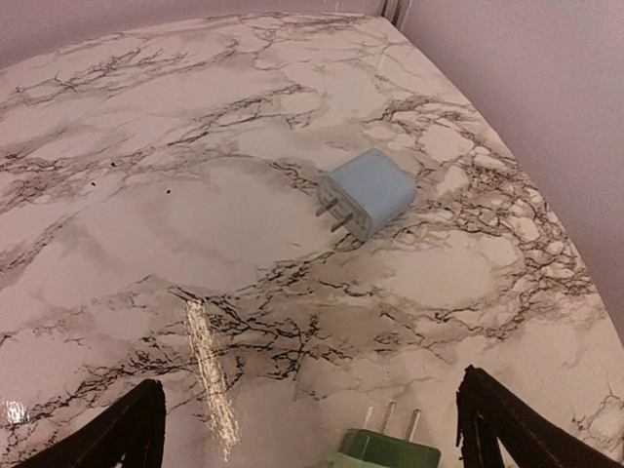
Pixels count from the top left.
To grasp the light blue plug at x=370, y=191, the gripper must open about 4.9 cm.
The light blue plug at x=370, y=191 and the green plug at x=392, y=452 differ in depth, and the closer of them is the green plug.
